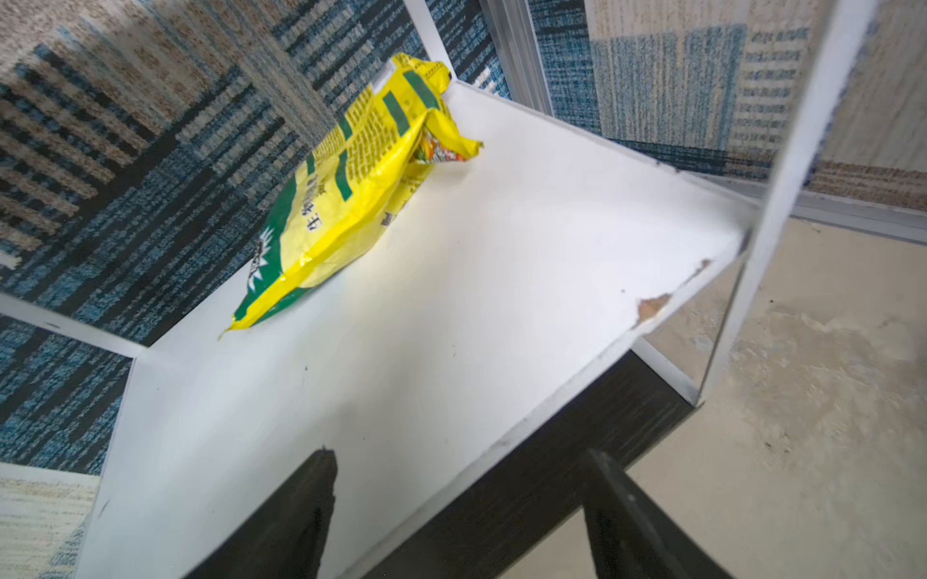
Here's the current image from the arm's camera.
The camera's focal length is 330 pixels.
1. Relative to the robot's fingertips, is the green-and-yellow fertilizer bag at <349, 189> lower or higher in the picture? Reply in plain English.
In the picture, the green-and-yellow fertilizer bag at <349, 189> appears higher than the robot's fingertips.
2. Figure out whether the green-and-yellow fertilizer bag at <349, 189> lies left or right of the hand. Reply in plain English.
That's left.
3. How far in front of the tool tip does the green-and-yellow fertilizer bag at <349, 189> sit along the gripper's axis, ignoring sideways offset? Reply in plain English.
Around 0.102 m to go.
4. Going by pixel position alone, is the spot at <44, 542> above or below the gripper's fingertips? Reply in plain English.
The spot at <44, 542> appears below the gripper's fingertips in the photo.
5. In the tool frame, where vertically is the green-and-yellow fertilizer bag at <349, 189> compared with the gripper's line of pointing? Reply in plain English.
It's 0.056 m up.
